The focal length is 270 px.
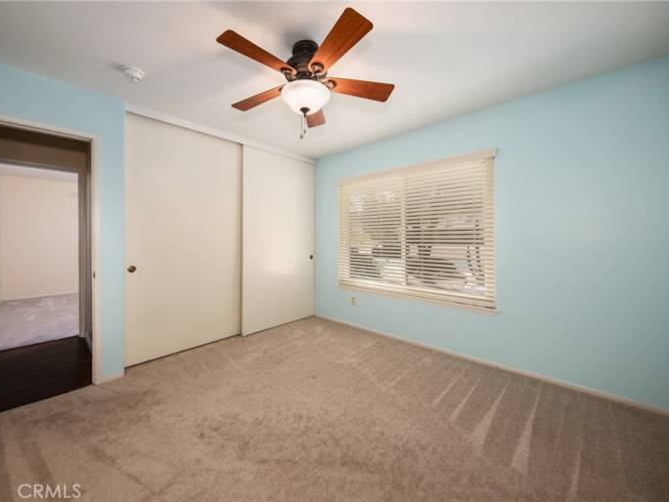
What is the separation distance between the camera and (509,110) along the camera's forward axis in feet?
9.03

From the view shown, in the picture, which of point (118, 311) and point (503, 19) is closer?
point (503, 19)

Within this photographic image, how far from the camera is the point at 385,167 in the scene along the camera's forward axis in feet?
11.8

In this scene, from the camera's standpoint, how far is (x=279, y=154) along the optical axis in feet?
12.8

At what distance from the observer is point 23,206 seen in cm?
510

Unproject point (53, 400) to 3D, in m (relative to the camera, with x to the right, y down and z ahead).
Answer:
(-2.25, 1.19, 1.97)

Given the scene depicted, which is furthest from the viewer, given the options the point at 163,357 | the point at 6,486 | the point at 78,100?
the point at 163,357

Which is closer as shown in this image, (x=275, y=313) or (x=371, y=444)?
(x=371, y=444)

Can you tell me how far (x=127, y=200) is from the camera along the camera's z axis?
250cm

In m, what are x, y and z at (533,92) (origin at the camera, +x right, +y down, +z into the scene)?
(1.75, -1.41, 2.60)

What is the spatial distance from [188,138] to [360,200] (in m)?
2.31

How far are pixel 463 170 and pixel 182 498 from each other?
3.43m

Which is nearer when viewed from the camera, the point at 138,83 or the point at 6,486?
the point at 6,486

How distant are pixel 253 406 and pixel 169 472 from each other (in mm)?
684

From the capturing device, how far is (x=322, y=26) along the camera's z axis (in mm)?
1674

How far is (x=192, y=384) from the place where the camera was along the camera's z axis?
230cm

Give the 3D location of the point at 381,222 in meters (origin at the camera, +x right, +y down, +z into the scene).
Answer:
(0.60, -0.38, 3.70)

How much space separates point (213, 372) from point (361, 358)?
151 cm

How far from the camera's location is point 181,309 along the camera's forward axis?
115 inches

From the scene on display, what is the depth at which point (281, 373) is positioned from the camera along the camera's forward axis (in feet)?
8.34

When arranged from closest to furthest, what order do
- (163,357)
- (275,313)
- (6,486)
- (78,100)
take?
(6,486), (78,100), (163,357), (275,313)

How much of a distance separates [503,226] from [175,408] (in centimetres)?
328

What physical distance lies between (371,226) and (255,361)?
2259 millimetres
